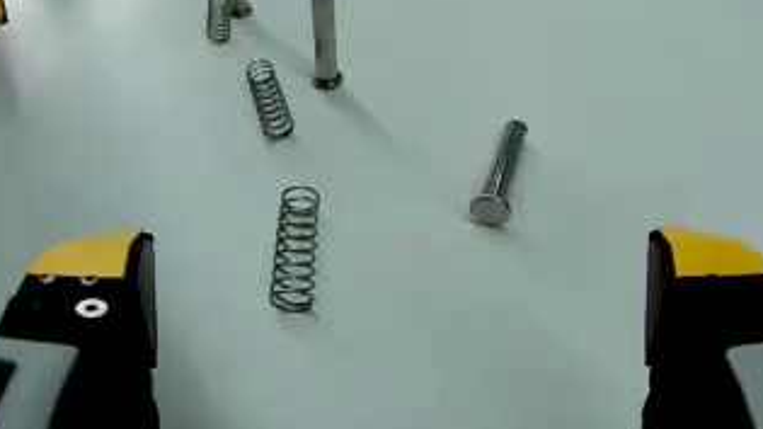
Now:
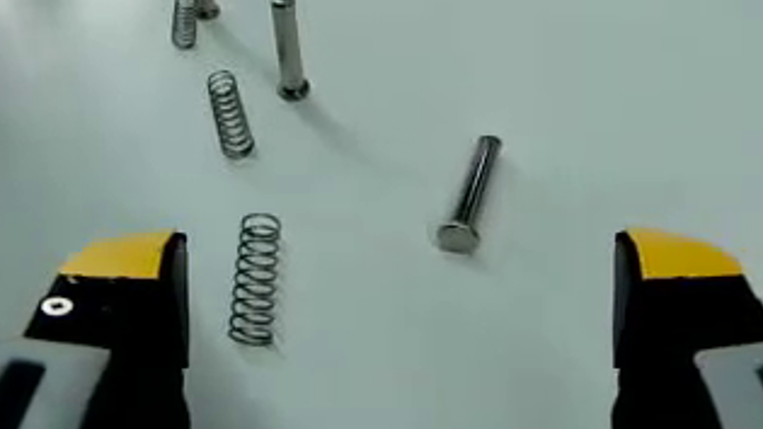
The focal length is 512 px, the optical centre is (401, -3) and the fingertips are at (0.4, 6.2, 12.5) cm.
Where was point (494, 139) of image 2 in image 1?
[520, 124]
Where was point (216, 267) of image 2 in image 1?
[254, 239]
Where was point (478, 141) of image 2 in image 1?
[505, 126]
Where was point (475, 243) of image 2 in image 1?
[507, 216]
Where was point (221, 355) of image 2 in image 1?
[259, 321]
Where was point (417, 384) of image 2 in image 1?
[452, 350]
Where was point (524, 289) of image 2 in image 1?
[551, 262]
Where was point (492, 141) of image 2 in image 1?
[519, 126]
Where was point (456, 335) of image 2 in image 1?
[488, 304]
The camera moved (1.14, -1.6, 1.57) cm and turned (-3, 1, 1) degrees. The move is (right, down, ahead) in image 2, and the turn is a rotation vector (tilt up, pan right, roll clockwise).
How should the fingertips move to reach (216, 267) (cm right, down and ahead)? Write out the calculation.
Same point in image 1: (254, 239)
Lens distortion: too large to triangulate
Depth ≈ 16.8 cm
Right of the camera ≈ -7.1 cm
Down from the camera ≈ 10.4 cm
From the fingertips = (right, down, depth) - fingertips = (-7.1, 10.4, 16.8) - (0.4, 6.2, 12.5) = (-7.5, 4.2, 4.3) cm
Between the fingers? no
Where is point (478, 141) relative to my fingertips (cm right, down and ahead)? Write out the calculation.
Same point in image 1: (505, 126)
Lens distortion: small
Corrected for the turn = (505, 126) rotated by (3, -1, -1) degrees = (497, 96)
Shift in y = 96 - 141 = -45 px
Pixels from centre = 96 - (-3) = 99 px
Depth = (focal length × move down - pixels from centre × move ahead) / shift = (512 × (-1.6) - 99 × 1.57) / (-45) = (-819.2 - 155.43) / (-45) = -974.63 / (-45) = 21.7 cm
Right of the camera ≈ 3.3 cm
Down from the camera ≈ 6.3 cm
From the fingertips = (right, down, depth) - fingertips = (3.3, 6.3, 21.7) - (0.4, 6.2, 12.5) = (2.9, 0.1, 9.2) cm
Between the fingers? no
